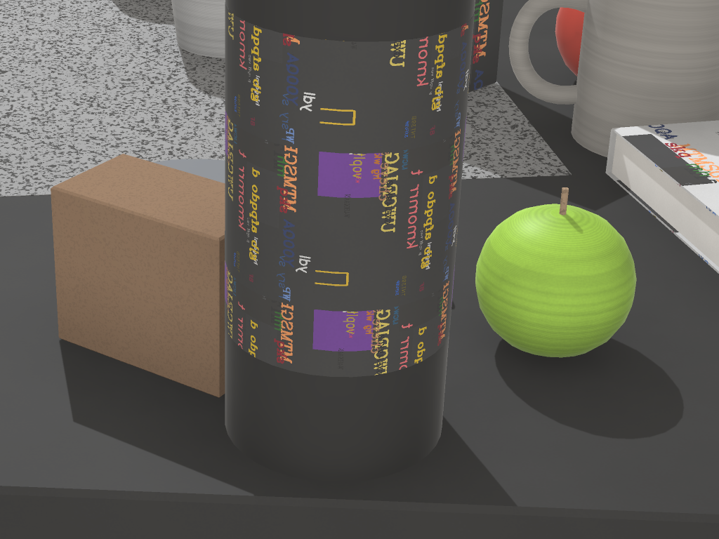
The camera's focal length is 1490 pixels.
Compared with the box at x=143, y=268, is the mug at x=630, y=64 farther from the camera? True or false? True
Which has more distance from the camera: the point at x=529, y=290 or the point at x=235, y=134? The point at x=529, y=290
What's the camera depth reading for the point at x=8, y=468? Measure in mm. Roughly 487 mm
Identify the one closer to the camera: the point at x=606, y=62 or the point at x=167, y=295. The point at x=167, y=295
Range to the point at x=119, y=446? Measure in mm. Roughly 501 mm
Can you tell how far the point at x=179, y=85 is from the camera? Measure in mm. Roughly 822 mm
